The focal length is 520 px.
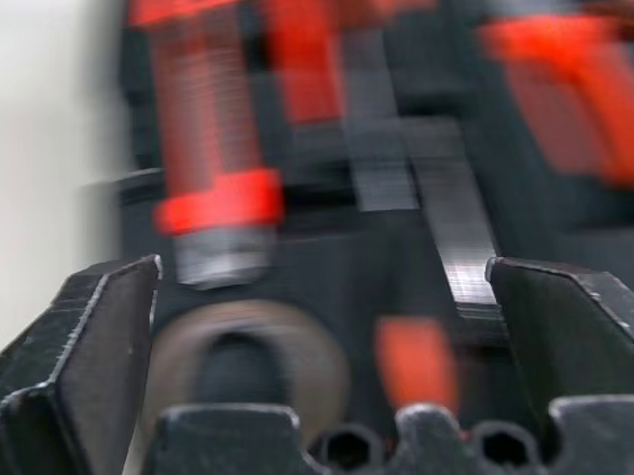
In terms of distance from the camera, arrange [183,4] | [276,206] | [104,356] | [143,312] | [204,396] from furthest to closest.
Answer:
[183,4]
[276,206]
[204,396]
[143,312]
[104,356]

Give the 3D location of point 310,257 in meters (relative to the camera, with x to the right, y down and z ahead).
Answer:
(-0.002, 0.006, 0.167)

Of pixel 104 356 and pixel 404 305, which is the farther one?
pixel 404 305

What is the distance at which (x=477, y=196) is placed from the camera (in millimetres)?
188

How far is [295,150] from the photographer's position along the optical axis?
0.188 m

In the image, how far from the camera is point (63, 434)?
5.8 centimetres

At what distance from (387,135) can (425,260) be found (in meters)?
0.051

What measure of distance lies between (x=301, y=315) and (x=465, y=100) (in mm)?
110

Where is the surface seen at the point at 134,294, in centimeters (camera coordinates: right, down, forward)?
(-3.0, 0.9, 8.4)

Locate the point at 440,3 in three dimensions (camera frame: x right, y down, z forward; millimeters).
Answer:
(54, -102, 232)

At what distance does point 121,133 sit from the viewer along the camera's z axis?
0.200m

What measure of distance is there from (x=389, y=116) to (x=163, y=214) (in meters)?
0.093

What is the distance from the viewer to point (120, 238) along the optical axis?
161 mm

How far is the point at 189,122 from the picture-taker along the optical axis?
0.184 m

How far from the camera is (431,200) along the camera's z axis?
188 millimetres

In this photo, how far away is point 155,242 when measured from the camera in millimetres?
163

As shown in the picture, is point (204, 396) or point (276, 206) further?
point (276, 206)

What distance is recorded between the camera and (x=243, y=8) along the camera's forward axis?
0.215 meters

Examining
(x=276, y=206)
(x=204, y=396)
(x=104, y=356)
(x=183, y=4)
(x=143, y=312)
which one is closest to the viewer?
(x=104, y=356)

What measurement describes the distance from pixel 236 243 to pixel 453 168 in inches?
3.33

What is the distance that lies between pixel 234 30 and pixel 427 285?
0.413ft

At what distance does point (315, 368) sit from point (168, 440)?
0.340 feet

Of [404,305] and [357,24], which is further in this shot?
[357,24]
